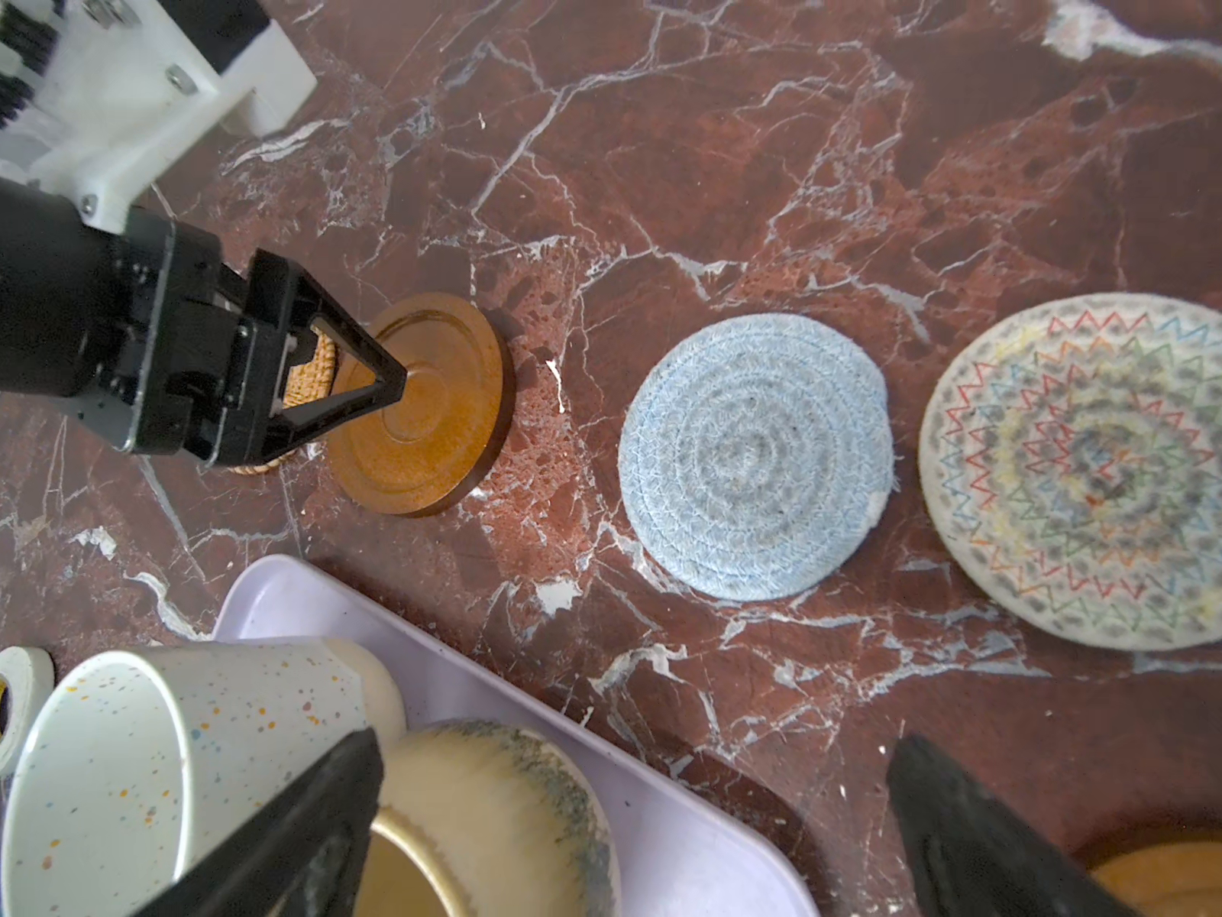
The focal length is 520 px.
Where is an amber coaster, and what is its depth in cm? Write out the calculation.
Pixel: (414, 453)
Edges: (388, 513), (468, 302)
Size in the image = √((468 - 388)² + (513 - 302)²) = 226 px
Physical size ≈ 10.5 cm
Distance = focal length · physical size / size in the image = 520 · 10.5 / 226 = 24.2 cm
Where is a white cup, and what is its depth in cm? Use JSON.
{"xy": [134, 730], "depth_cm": 19.5}
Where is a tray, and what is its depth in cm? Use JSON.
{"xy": [699, 864], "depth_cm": 18.1}
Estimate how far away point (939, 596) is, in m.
0.176
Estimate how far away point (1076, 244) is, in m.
0.184
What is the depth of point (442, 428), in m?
0.253
